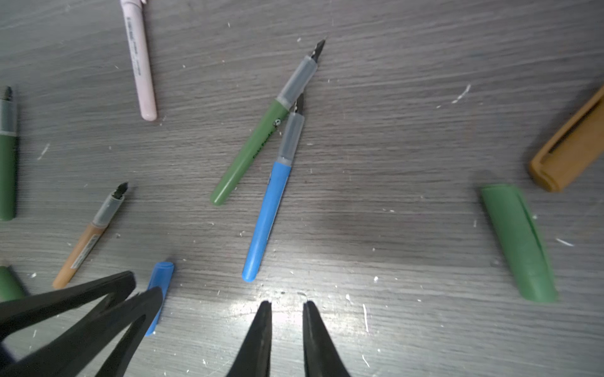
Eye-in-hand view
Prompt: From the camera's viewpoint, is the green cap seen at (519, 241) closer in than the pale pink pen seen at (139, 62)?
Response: yes

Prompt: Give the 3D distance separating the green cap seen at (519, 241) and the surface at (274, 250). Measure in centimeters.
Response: They're about 13.5 cm apart.

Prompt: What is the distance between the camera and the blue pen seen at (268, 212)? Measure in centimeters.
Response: Roughly 14.1 cm from the viewpoint.

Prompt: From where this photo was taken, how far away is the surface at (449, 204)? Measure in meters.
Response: About 0.121 m.

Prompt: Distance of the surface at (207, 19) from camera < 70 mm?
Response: no

